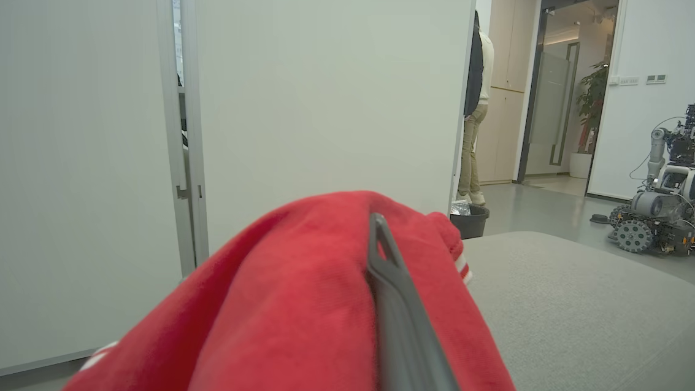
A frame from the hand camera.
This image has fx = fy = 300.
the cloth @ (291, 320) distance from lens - 6 centimeters.
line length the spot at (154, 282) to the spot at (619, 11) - 468 centimeters.
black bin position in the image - (472, 221)
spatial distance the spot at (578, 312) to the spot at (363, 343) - 64 centimeters.
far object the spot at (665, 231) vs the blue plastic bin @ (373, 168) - No blue plastic bin in view.
